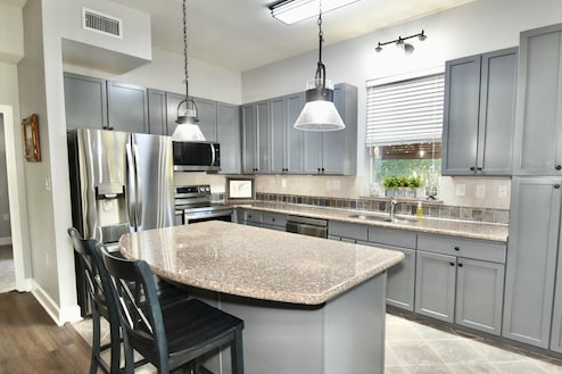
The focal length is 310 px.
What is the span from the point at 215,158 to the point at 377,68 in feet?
7.54

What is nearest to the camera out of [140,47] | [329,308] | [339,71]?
[329,308]

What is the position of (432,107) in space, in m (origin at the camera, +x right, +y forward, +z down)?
(1.56, 3.18, -0.82)

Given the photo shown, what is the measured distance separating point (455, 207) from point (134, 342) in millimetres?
2872

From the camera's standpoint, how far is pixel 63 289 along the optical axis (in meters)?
2.93

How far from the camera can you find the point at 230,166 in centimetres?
472

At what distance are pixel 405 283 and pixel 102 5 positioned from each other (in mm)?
3765

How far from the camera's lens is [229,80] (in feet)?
16.5

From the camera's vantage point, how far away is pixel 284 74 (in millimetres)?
4510

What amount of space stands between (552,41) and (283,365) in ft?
8.87

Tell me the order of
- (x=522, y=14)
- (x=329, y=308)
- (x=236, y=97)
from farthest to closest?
1. (x=236, y=97)
2. (x=522, y=14)
3. (x=329, y=308)

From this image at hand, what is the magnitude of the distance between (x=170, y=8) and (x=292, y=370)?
10.8ft

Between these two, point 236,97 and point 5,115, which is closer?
point 5,115

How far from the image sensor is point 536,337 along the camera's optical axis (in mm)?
2183

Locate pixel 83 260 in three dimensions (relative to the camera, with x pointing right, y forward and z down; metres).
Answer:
(-1.14, 1.86, 0.43)

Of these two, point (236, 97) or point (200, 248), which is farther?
point (236, 97)

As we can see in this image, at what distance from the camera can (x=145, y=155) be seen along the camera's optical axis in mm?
3253

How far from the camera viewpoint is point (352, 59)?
3.75 m

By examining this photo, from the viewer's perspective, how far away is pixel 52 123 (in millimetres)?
2806

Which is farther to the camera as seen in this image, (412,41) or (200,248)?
(412,41)

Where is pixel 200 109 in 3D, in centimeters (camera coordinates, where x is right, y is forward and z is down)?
(-109, 437, -106)

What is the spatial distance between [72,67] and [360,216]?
353 cm

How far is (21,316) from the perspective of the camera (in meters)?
3.04
